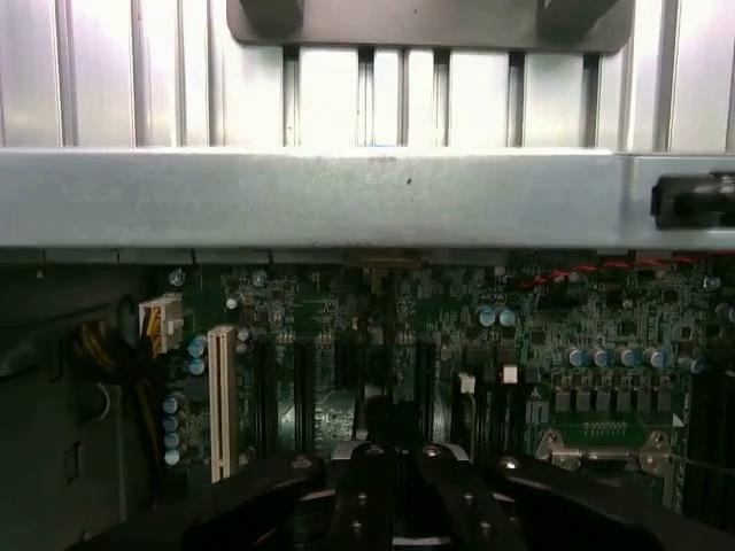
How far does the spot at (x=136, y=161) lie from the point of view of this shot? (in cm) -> 7.5 centimetres or so.
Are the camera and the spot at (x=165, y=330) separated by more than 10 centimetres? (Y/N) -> Y
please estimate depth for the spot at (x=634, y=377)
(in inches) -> Depth: 9.0 inches.
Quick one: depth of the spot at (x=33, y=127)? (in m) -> Somewhere near 0.232 metres.
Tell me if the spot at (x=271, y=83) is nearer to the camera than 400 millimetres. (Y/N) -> Y
